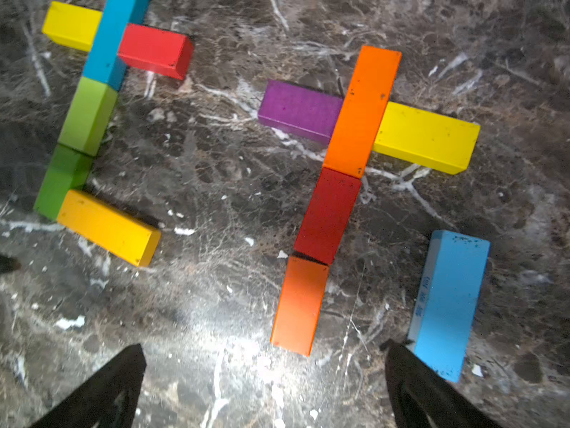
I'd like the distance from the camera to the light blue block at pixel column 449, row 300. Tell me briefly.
That's 16.7 centimetres.

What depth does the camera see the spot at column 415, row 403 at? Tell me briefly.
It's about 7.9 centimetres away.

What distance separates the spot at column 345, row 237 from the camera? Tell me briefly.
That's 18.9 centimetres.

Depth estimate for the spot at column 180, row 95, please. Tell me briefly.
Its depth is about 20.9 centimetres.

